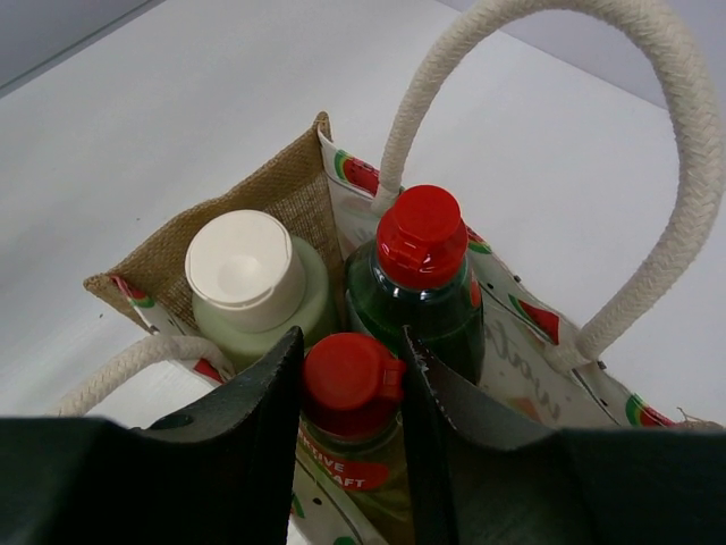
Question: closer one? the capped bottle located at column 420, row 261 / the dark green bottle located at column 414, row 313
Answer: capped bottle

Question: For this image, is the yellow-green bottle located at column 346, row 466 less than 0.2 meters away from the camera? Return a boolean.
Answer: True

Question: How much further from the lens than point column 312, row 137 is point column 525, row 270? (in metres) Digits only.
Answer: 0.134

Question: Where along the depth axis is the canvas bag located at column 284, row 187, counting from the camera? (in metres) Digits only.
Answer: 0.228

Question: Straight-line distance, the canvas bag located at column 284, row 187 to the capped bottle located at column 420, row 261? (in metres) Digits only.
Answer: 0.115

Question: Taking 0.1 meters as the threshold, is the lidded cylinder located at column 255, row 284 beyond it from the camera? Return a boolean.
Answer: True

Question: which one closer to camera, point column 549, row 216 or point column 715, row 125?
Answer: point column 715, row 125

